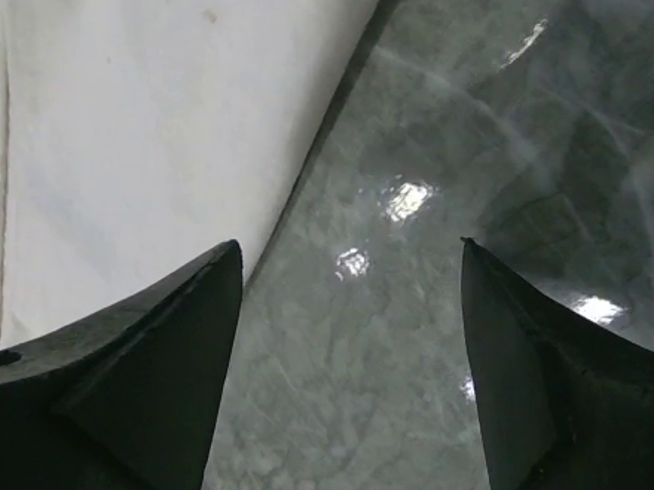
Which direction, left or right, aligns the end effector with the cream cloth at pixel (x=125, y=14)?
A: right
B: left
B
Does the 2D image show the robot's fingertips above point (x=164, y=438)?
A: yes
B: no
A
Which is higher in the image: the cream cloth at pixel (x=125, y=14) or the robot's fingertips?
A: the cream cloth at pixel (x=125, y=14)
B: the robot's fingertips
A
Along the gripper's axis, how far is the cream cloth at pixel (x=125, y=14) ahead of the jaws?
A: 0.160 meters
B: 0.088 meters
B
